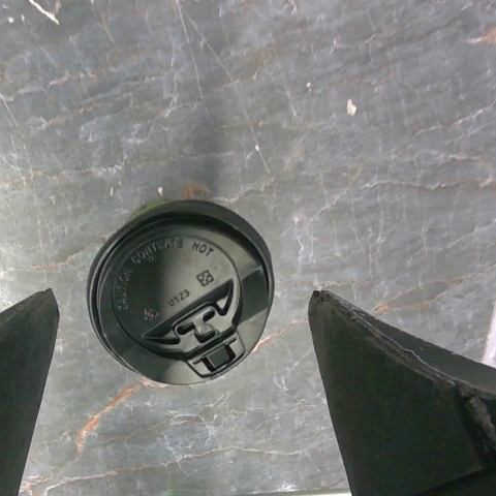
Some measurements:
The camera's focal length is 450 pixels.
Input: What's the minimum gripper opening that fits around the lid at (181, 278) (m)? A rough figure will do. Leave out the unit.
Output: 0.08
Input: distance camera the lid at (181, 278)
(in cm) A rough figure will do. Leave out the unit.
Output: 20
